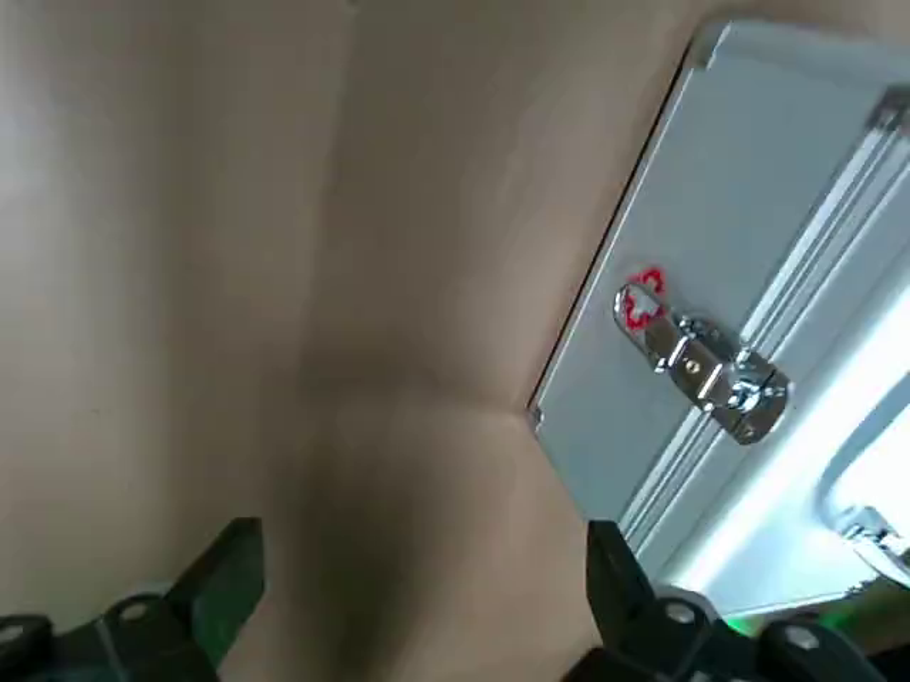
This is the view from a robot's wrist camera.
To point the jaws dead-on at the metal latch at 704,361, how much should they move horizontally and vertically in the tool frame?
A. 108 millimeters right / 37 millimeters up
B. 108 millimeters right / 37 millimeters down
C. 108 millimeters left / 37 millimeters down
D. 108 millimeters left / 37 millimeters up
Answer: A. 108 millimeters right / 37 millimeters up
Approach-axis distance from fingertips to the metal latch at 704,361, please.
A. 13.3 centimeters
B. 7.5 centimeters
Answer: B. 7.5 centimeters
